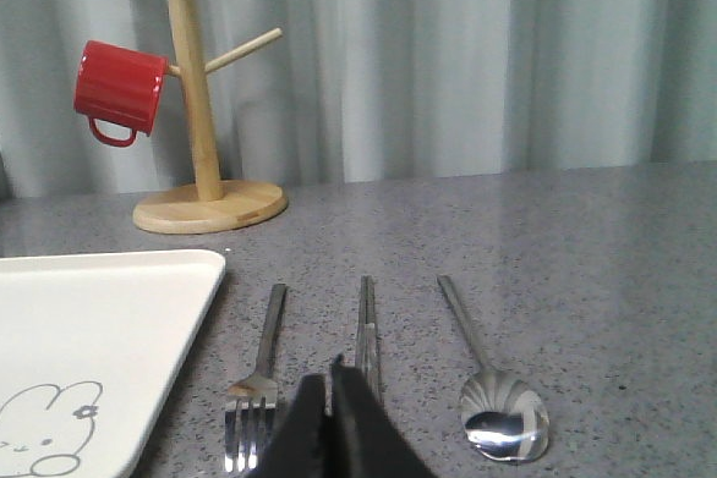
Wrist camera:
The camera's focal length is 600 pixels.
<question>Suppose the fork located at 250,399 and the spoon located at 503,415 swapped positions. From the camera's view, which side of the fork located at 250,399 would the spoon located at 503,415 sit on, left or right?</question>
<answer>Left.</answer>
<question>Compared with the right side of the image, does the left side show less or more of the white plate located at 60,351?</question>
<answer>More.</answer>
<question>Of the fork located at 250,399 or the spoon located at 503,415, which would a left-moving sweep hit last?</question>
<answer>The fork.</answer>
